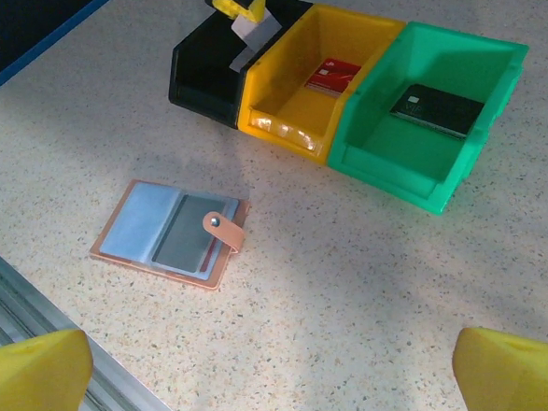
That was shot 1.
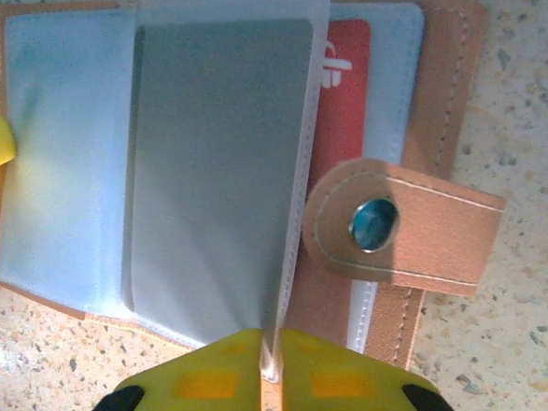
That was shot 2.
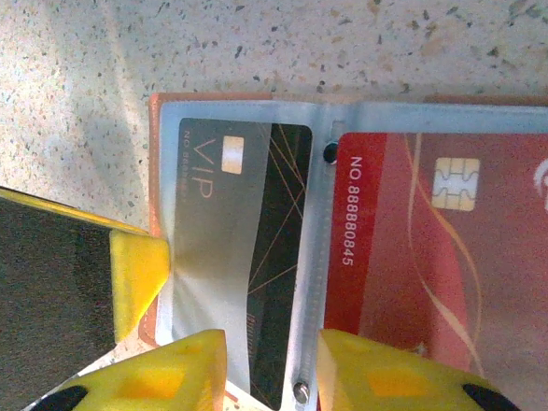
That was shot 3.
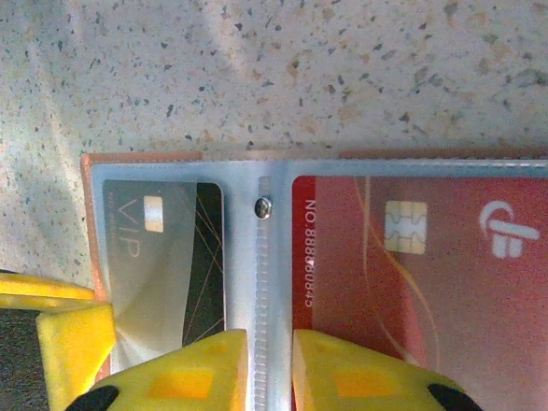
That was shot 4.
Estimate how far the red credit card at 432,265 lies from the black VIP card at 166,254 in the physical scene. 7.4 cm
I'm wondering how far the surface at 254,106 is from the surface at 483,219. 6.6 cm
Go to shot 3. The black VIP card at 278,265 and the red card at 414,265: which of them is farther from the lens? The black VIP card
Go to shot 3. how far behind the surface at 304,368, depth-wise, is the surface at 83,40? 7.3 cm
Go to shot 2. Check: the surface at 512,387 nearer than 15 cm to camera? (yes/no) Yes
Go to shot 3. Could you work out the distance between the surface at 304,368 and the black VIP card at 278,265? 3.1 cm
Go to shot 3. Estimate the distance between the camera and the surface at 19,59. 22.3 cm
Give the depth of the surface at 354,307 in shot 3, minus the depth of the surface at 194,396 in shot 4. 2.3 cm
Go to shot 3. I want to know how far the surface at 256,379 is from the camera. 11.5 cm
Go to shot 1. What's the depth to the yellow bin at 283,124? 39.9 cm
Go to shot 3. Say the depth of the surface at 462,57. 8.7 cm
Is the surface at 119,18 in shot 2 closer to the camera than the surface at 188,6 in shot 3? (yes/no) Yes
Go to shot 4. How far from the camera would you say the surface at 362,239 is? 8.3 cm
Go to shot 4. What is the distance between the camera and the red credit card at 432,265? 7.6 cm
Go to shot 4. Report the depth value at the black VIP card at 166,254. 11.0 cm
